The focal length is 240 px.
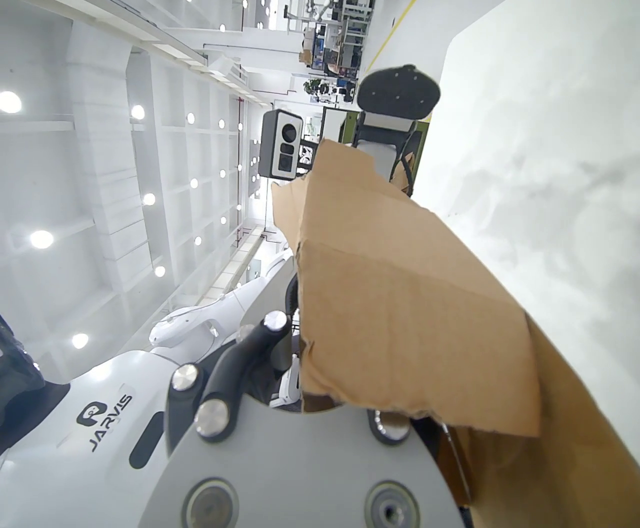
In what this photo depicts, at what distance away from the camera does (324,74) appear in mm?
5063

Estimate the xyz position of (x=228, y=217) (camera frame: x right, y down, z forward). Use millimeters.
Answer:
(-2499, -1106, 7323)

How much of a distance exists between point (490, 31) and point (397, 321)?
542mm

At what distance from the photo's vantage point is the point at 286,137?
0.785 feet

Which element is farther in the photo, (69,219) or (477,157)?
(69,219)

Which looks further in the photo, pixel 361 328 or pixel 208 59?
pixel 208 59

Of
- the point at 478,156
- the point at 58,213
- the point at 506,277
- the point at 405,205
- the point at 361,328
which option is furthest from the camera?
the point at 58,213

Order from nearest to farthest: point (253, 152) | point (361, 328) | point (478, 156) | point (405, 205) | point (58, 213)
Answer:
point (361, 328), point (405, 205), point (478, 156), point (58, 213), point (253, 152)

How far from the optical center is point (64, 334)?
3.544 meters

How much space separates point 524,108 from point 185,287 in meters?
6.646

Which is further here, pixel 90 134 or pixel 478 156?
pixel 90 134

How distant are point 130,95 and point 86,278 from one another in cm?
348.8

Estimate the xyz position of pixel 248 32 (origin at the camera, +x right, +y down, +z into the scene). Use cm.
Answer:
(-138.4, -504.2, 513.5)

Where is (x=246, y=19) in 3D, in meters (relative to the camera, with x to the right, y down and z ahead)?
(-1.521, -5.707, 5.422)

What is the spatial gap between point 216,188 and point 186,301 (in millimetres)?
3177

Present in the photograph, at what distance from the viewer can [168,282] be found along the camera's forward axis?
5.425 metres

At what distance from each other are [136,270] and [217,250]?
7.871ft

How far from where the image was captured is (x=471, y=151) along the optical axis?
15.27 inches

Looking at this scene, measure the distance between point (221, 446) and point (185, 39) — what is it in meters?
7.253

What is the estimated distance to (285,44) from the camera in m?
5.108

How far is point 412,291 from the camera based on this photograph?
2.97 inches

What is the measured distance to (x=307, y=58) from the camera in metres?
5.054

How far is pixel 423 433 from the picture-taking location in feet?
0.196
